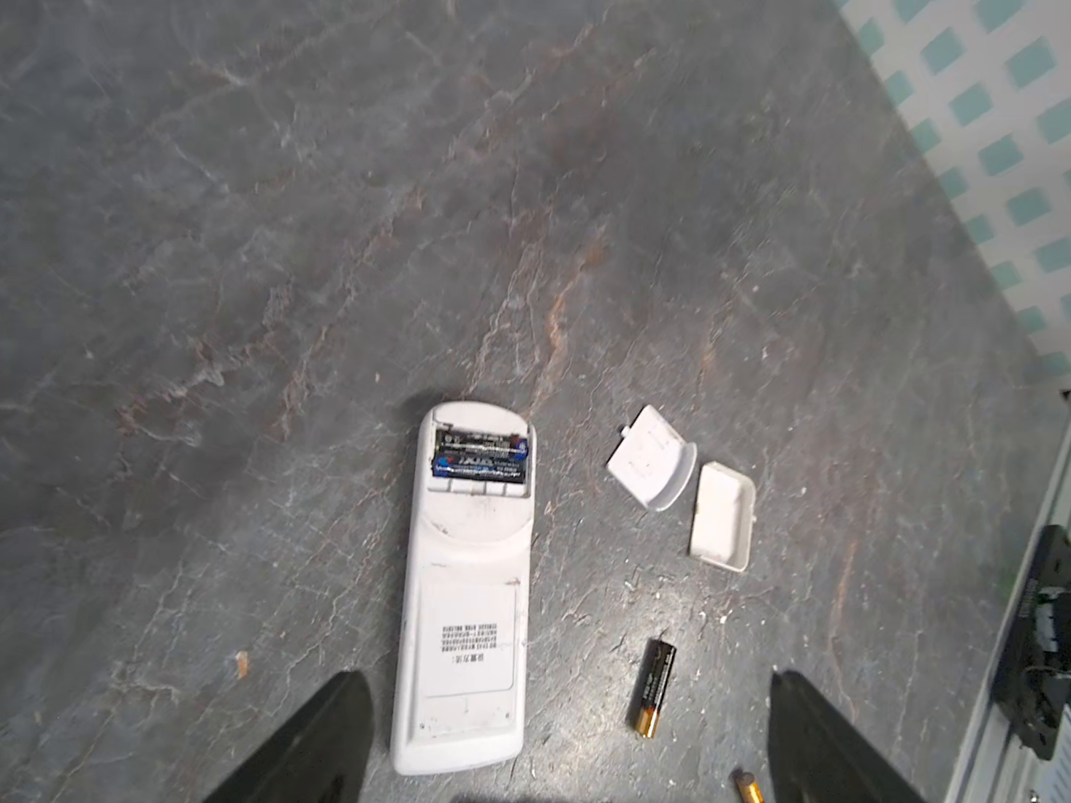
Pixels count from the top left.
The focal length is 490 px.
**If I'm looking into the lens and want the battery near (661, 662) moved next to the white remote, do I move it to my left or right?**
right

**If the robot clears objects from right to left in the image, which does it pick first, the white remote or the battery near (661, 662)?**
the battery

